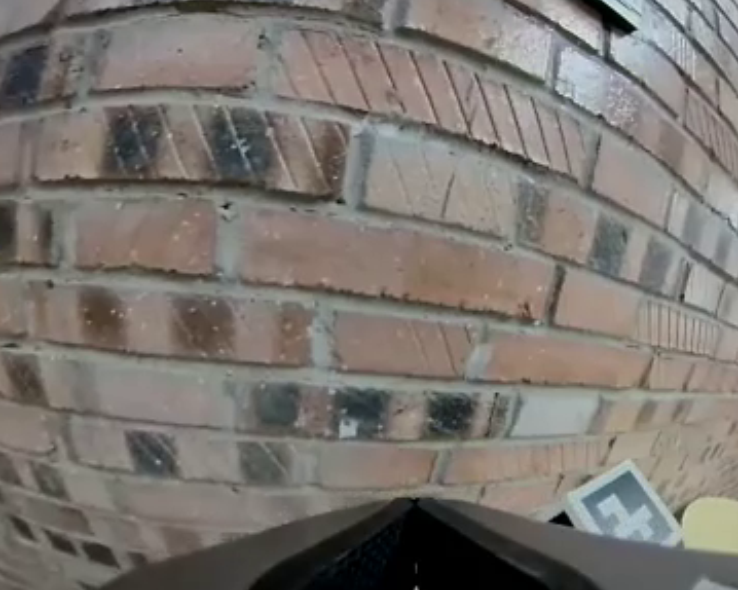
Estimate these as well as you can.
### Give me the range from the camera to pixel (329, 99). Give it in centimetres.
18.9 centimetres.

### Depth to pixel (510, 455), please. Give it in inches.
10.7 inches.

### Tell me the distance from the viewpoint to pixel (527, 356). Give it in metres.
0.247 metres.

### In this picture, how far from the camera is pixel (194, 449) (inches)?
8.9 inches.

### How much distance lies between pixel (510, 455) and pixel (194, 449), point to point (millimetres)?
305 millimetres.

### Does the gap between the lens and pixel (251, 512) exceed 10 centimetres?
Yes.

